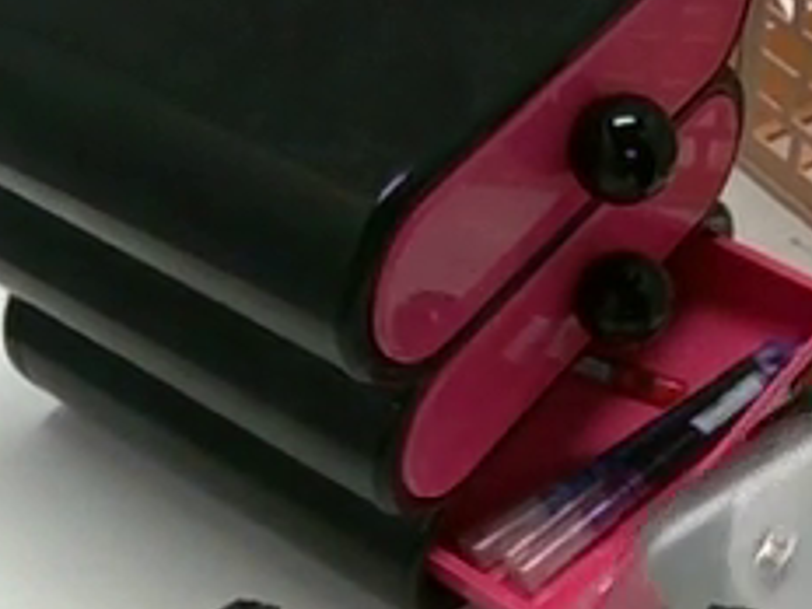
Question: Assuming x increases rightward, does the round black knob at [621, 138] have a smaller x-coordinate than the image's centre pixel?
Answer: no

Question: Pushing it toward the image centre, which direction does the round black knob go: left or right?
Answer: left

